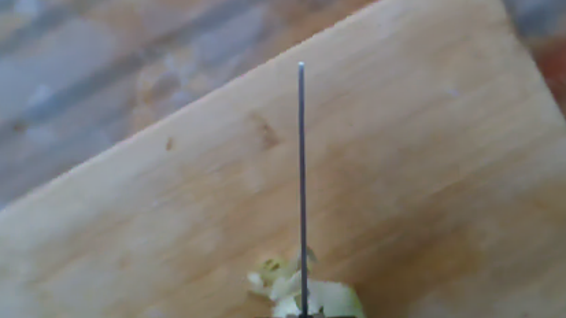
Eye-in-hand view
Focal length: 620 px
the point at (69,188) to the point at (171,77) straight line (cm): 8
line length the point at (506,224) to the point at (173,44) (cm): 19
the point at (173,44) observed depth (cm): 33
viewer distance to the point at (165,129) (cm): 31
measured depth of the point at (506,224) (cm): 30
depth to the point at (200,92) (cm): 33
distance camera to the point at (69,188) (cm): 32
